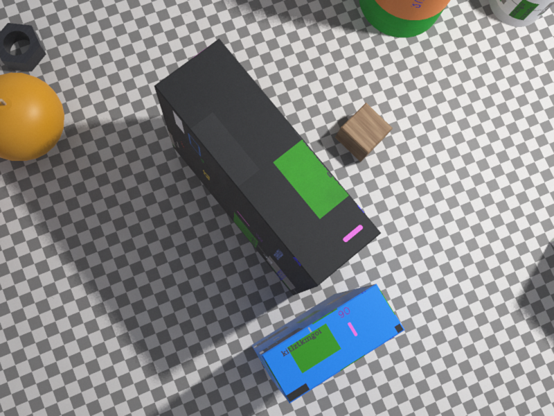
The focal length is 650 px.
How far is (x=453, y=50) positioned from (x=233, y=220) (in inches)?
11.34

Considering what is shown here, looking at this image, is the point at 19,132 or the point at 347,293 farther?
the point at 19,132

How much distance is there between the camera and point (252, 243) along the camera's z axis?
608 millimetres

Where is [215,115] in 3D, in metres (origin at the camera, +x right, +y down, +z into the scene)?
(-0.044, -0.066, 0.461)

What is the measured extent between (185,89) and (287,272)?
0.17 metres

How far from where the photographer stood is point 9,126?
21.59 inches

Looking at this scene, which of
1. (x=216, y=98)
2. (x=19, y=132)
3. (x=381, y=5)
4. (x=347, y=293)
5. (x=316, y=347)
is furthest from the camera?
(x=381, y=5)

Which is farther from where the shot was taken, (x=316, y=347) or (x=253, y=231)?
(x=253, y=231)

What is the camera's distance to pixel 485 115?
65.7 cm

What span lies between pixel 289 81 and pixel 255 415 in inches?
12.68

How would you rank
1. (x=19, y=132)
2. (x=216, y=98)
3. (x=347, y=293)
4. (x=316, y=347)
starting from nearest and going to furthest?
(x=316, y=347) < (x=216, y=98) < (x=347, y=293) < (x=19, y=132)

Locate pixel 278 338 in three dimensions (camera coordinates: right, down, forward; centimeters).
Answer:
(0.1, 9.6, 47.7)

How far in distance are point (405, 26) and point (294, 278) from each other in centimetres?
28.6

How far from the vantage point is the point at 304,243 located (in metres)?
0.45

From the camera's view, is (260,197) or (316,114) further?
(316,114)

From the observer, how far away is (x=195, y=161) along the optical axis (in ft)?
1.81

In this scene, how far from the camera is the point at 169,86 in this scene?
1.517 feet

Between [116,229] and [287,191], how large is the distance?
0.22 m

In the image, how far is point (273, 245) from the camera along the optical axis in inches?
19.46

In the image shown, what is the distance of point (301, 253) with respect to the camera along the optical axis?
449 mm

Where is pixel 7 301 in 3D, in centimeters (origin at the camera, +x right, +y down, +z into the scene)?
(-24.6, 8.6, 59.0)

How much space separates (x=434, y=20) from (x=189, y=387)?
0.43 metres

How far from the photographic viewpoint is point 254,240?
1.900ft
